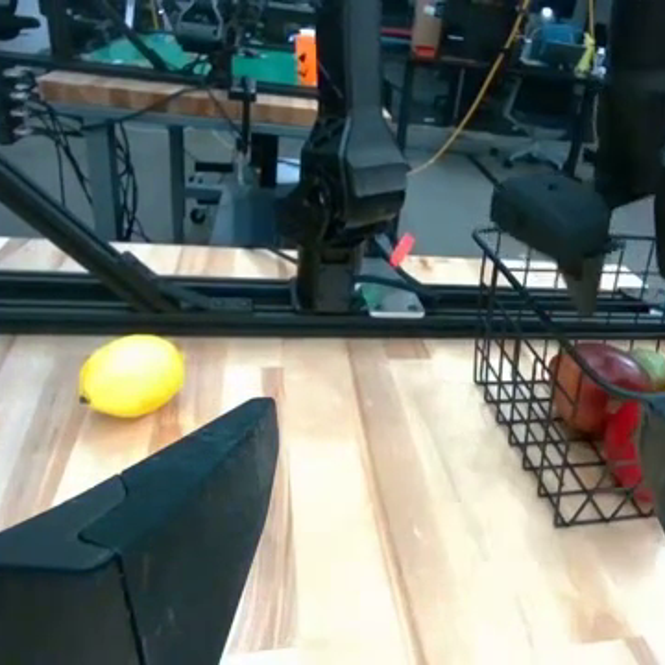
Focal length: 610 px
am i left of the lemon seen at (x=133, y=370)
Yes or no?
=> No
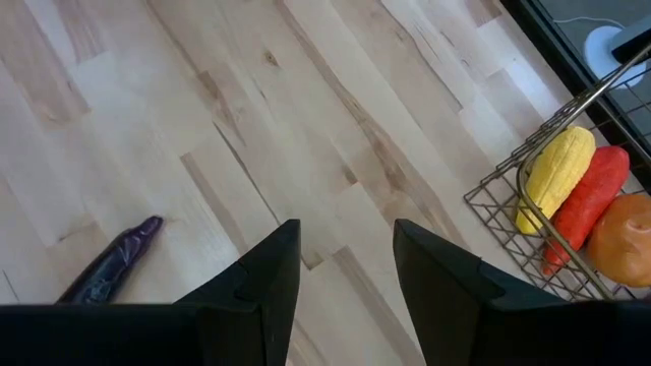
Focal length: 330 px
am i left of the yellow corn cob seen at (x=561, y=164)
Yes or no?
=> Yes
